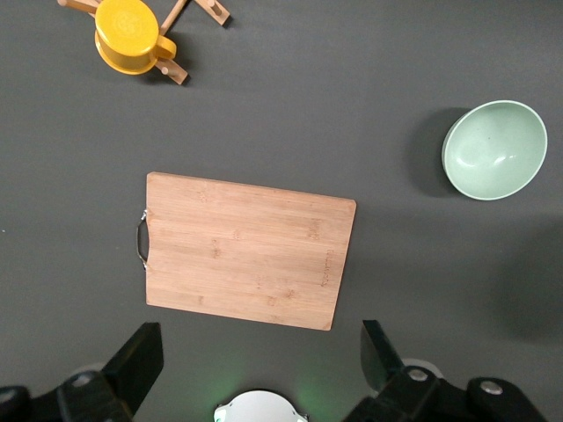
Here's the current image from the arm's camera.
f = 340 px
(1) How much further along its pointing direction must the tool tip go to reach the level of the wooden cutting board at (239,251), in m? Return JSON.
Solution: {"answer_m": 0.40}
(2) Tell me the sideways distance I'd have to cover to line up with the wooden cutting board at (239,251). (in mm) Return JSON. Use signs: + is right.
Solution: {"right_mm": -64}
